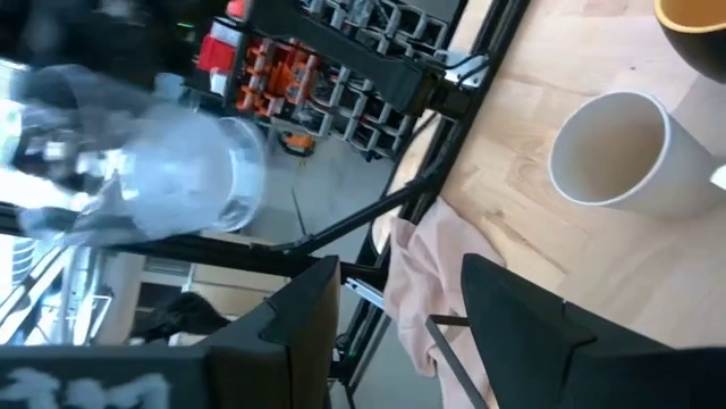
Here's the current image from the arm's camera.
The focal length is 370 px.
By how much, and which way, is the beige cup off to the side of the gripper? right 206 millimetres
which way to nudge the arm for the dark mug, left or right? right
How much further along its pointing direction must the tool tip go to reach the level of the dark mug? around 157 millimetres
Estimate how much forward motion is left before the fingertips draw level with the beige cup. around 194 millimetres
